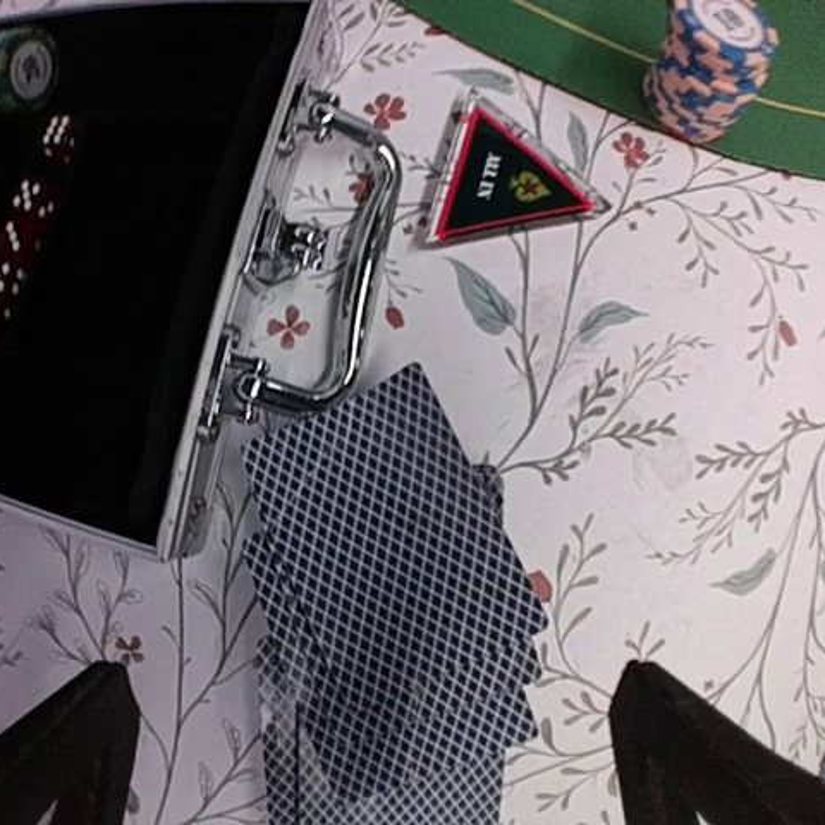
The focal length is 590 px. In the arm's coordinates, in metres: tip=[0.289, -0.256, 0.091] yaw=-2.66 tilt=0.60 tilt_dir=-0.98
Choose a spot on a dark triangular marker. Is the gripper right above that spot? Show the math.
Dark triangular marker: pixel (504, 181)
Where the gripper would land: (390, 621)
Offset right in the picture ~ 0.040 m
Offset up in the picture ~ 0.143 m
Picture right, in the arm's axes = (cos(yaw), sin(yaw)) = (cos(-2.66), sin(-2.66)) = (-0.886, -0.463)
Picture up, in the arm's axes = (-sin(yaw), cos(yaw)) = (0.463, -0.886)
Move = offset right * picture right + offset up * picture up = 0.040 * (-0.886, -0.463) + 0.143 * (0.463, -0.886) = (0.031, -0.145) m
Goal = tip + move = (0.289, -0.256) + (0.031, -0.145) = (0.320, -0.401) m
Distance to move = sqrt(0.031**2 + (-0.145)**2) = 0.148 m
Lined up (within 0.02 m)? 0.148 >= 0.02, so no
